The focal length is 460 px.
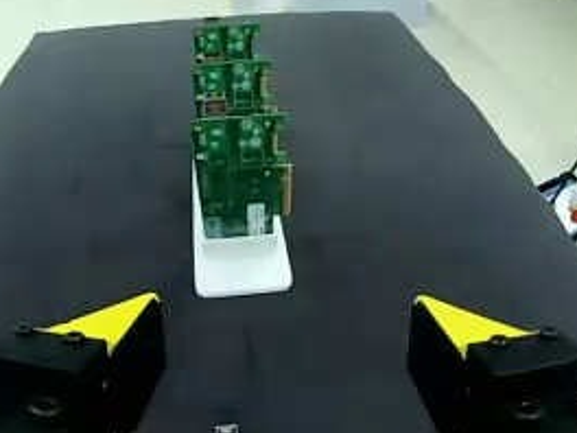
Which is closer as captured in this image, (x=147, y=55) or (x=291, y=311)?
(x=291, y=311)

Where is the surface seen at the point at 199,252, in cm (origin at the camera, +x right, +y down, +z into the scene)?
(-7.7, 3.3, 39.9)

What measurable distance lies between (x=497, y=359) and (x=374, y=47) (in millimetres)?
714

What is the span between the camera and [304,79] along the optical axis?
625mm

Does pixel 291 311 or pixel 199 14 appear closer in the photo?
pixel 291 311

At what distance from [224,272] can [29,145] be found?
12.42 inches

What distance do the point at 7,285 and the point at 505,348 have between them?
413 mm

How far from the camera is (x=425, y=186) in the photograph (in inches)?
18.80

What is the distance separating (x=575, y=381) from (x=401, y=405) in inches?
10.40

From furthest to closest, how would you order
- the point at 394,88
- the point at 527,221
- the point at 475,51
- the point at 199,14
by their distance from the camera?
the point at 199,14 > the point at 475,51 > the point at 394,88 > the point at 527,221

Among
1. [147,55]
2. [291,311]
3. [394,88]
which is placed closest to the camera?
[291,311]

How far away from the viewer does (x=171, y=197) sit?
456mm

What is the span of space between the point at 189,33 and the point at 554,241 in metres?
0.638

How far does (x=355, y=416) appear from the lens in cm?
30.7

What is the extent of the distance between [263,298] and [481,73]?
2.297m

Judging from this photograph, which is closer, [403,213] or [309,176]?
[403,213]

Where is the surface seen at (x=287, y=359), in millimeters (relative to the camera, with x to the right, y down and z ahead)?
(-1, 110, 340)

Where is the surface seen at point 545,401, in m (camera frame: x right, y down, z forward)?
(0.045, 0.035, 0.069)

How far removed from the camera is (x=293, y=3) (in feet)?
7.675

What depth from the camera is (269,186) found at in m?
0.342

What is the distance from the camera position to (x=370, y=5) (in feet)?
8.023

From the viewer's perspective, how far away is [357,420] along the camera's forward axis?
0.305 m

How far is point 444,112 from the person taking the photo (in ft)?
1.900
